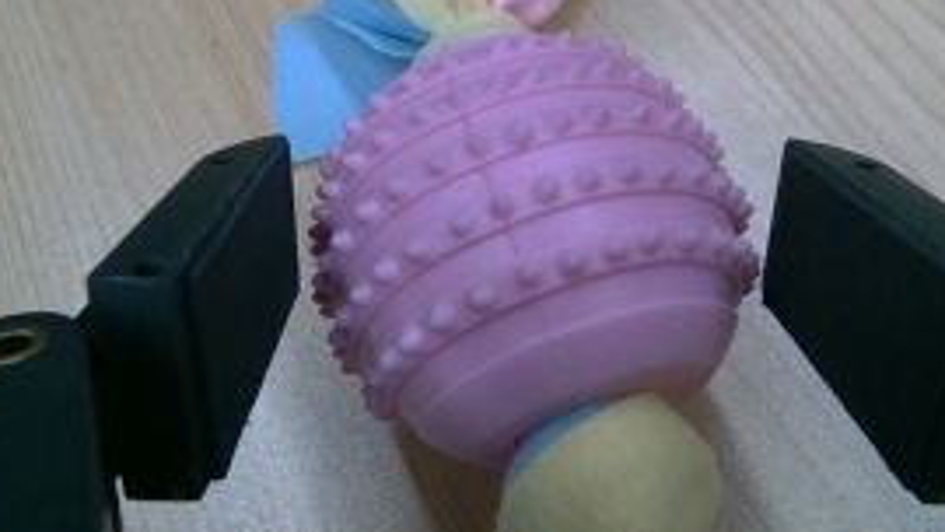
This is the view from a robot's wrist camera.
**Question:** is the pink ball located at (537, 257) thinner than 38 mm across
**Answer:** nope

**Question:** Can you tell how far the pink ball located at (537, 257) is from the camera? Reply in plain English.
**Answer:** The camera is 75 mm from the pink ball located at (537, 257).

